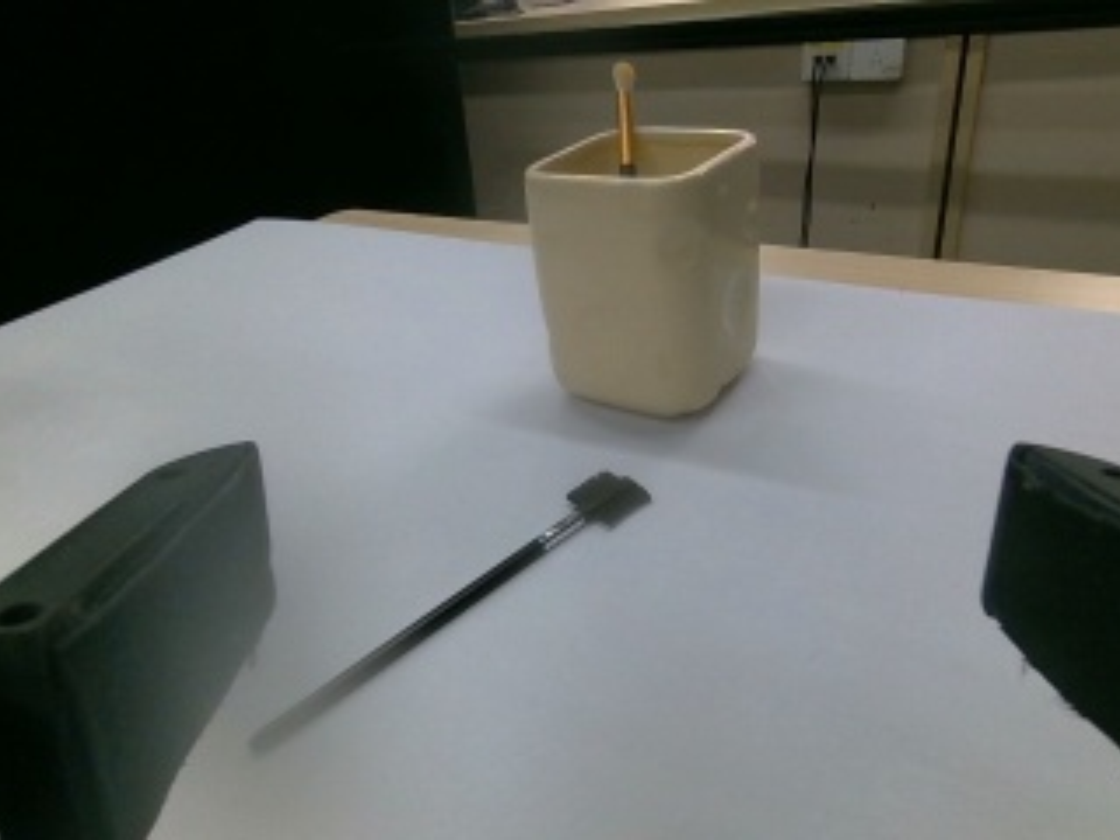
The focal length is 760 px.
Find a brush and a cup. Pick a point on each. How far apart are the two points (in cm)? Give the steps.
Brush: at (607, 495), depth ≈ 30.1 cm
Cup: at (645, 236), depth ≈ 29.4 cm
Difference across the image ≈ 10.2 cm
Depth difference = 30.1 − 29.4 = 0.7 cm
Straight-line distance = √(difference across the image² + depth difference²) = √(10.2² + 0.7²) = 10.2 cm
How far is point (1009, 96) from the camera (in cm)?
127.6
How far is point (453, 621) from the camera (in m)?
0.26
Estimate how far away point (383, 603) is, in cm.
27.0
